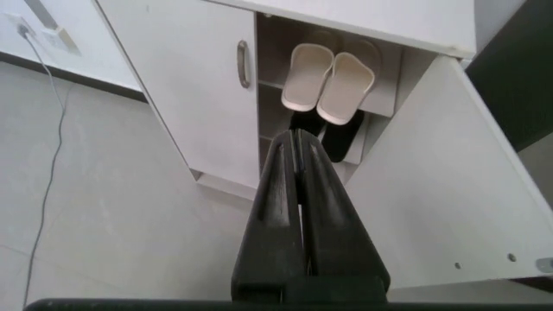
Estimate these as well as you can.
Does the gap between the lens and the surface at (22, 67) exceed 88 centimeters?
yes
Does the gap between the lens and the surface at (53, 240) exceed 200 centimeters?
no
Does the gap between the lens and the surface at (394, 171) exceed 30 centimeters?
yes
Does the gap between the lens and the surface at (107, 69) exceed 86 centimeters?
yes
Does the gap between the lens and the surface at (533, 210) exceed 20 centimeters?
yes
